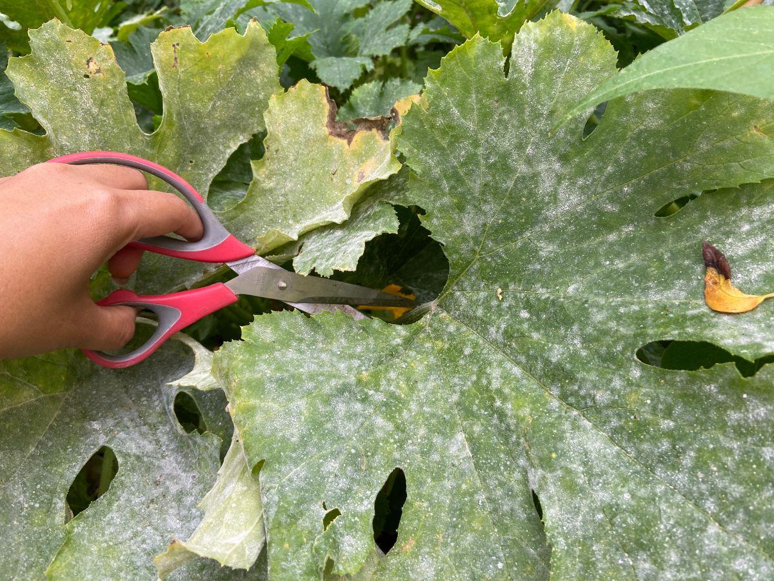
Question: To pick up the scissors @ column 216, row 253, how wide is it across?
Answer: Approximately 8.3 cm.

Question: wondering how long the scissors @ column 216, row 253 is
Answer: Approximately 20.3 cm.

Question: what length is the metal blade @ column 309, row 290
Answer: Approximately 9.8 cm.

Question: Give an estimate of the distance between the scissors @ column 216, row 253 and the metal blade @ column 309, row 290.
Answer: Approximately 5.2 cm.

